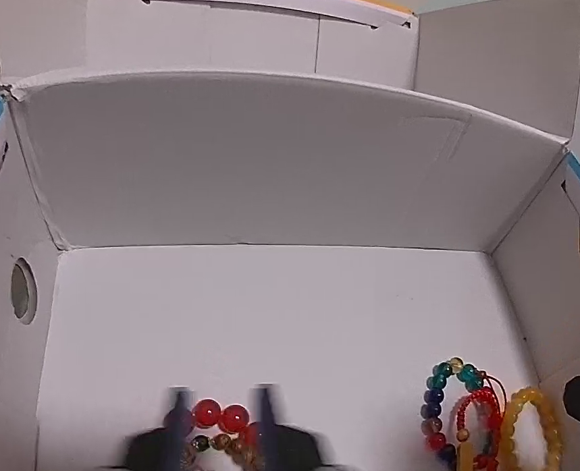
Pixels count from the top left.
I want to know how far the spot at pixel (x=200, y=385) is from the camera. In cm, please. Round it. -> The depth is 20 cm.
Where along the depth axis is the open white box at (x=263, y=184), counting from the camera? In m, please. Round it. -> It's roughly 0.23 m from the lens.
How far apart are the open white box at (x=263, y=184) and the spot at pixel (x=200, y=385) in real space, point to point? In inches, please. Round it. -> My estimate is 4 in.
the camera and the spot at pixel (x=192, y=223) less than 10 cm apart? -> no
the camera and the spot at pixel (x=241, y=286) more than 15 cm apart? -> yes
